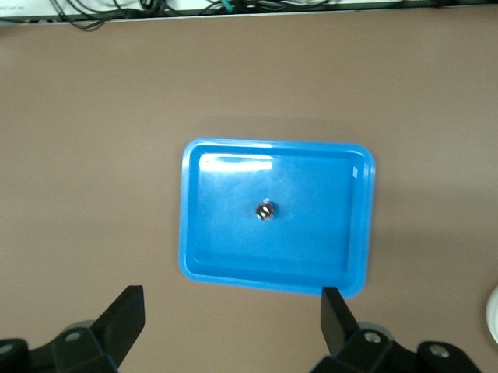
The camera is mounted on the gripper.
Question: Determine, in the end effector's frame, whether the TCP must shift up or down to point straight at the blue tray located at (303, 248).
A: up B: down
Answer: B

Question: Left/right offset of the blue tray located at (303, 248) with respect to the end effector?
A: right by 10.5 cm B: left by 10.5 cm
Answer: A

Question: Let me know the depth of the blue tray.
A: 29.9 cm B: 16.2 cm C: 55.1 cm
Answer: C

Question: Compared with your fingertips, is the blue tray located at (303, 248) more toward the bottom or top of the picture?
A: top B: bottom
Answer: A

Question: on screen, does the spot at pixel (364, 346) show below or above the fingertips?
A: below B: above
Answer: A

